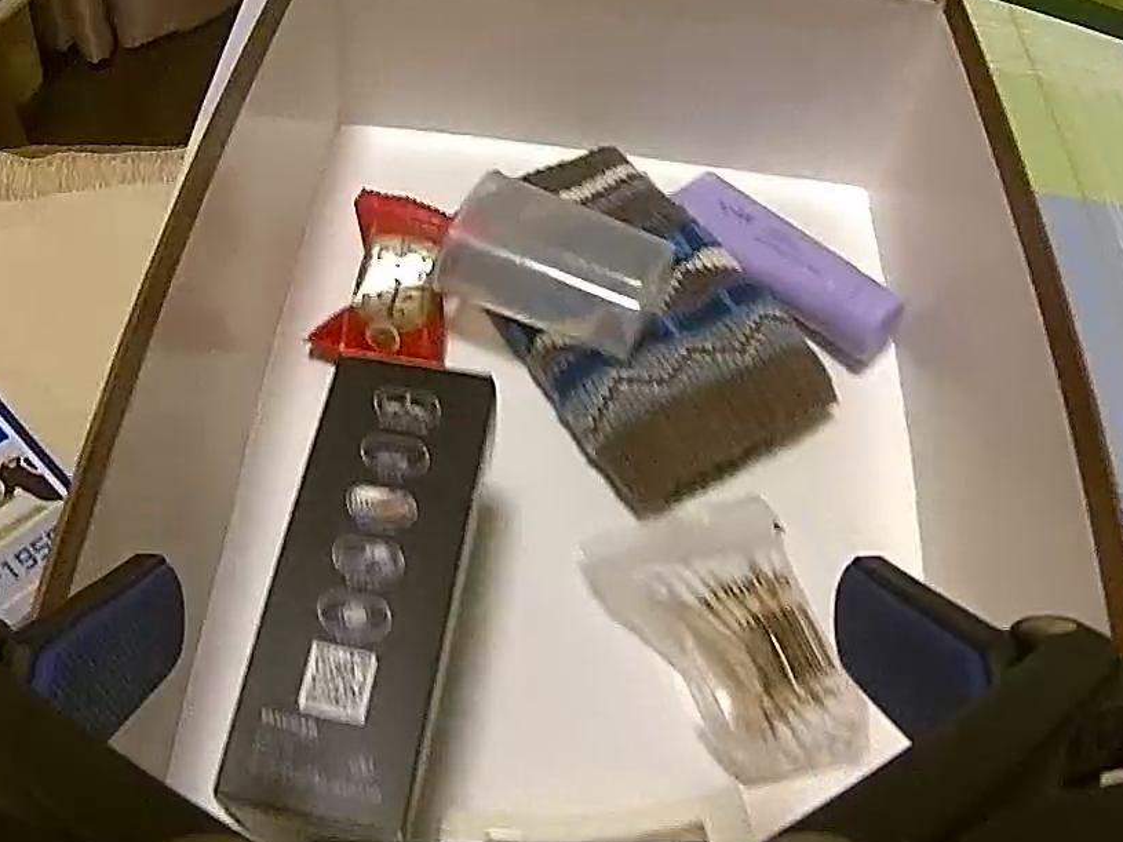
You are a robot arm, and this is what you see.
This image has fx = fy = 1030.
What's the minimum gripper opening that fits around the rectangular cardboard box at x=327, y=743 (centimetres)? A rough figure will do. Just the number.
4
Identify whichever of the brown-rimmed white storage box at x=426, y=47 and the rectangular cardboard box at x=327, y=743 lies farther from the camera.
brown-rimmed white storage box
